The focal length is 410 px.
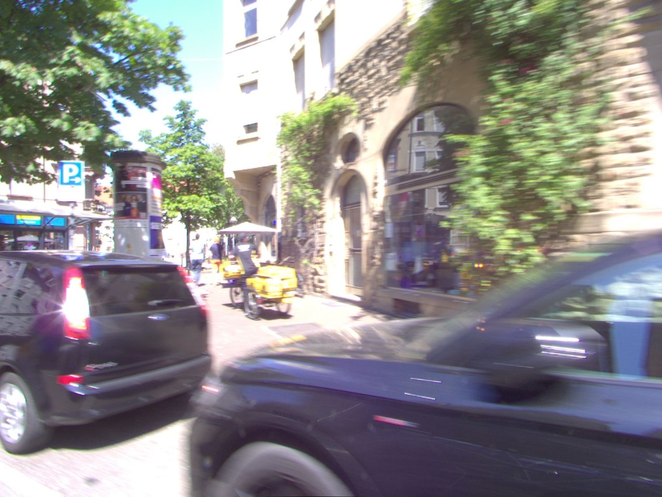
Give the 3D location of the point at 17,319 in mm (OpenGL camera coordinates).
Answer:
(-2474, -538, -3095)

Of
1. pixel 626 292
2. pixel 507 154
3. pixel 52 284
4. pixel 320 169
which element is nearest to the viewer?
pixel 626 292

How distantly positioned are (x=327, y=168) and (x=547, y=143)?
6914 mm

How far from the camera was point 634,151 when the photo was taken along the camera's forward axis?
184 inches

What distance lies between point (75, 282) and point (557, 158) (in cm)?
510

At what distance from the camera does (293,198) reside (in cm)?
1238

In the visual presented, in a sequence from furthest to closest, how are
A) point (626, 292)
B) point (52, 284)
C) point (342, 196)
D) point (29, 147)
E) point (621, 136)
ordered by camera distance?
point (342, 196)
point (29, 147)
point (621, 136)
point (52, 284)
point (626, 292)

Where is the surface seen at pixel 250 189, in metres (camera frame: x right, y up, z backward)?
(-3.35, 2.34, -16.78)

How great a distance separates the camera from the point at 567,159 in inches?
184

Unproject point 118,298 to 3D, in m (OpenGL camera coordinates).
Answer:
(-1.86, -0.42, -3.47)

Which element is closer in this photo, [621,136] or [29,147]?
[621,136]

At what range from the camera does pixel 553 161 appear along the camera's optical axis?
15.7ft

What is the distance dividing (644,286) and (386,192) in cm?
774

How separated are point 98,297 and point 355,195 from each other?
310 inches

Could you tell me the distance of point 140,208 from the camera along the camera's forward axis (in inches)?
447

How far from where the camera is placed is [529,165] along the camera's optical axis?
5.58 meters

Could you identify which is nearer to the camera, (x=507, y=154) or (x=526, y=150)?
(x=526, y=150)

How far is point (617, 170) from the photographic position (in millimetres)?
4784

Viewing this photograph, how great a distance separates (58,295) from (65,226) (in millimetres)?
15559

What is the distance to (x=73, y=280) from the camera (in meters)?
3.22

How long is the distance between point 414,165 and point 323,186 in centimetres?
266

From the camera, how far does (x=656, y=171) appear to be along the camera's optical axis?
460cm
